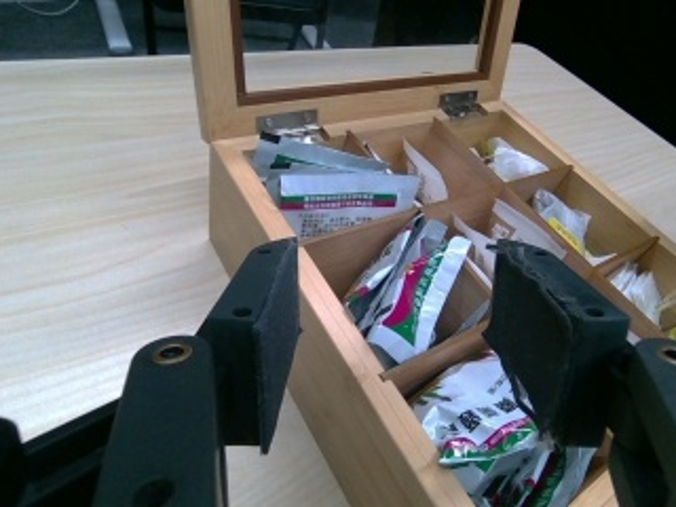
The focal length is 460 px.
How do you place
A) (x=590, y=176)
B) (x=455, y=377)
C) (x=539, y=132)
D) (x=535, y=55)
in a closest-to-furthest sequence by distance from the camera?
(x=455, y=377), (x=590, y=176), (x=539, y=132), (x=535, y=55)

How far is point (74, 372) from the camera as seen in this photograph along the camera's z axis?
0.222 metres

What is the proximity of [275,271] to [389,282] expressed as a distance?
0.117 meters

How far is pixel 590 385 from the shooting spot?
0.072 meters

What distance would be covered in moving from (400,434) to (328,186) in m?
0.116

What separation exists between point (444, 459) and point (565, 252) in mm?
145

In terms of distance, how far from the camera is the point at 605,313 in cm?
7.1

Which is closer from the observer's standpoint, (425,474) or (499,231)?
(425,474)

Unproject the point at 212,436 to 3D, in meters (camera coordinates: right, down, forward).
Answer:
(-0.015, 0.021, 0.054)

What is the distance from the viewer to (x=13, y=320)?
23.3 cm

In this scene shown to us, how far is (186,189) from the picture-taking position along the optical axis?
31.8 cm

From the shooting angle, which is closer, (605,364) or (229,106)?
(605,364)

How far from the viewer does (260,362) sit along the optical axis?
74mm

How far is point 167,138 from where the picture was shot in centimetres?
34.8

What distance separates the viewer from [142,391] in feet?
0.202

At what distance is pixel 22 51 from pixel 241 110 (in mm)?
1598

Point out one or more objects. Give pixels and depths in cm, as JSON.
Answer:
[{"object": "box wall", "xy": [252, 201], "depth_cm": 21.6}]

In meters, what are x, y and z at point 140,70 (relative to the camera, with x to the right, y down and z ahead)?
(-0.170, -0.158, 0.402)
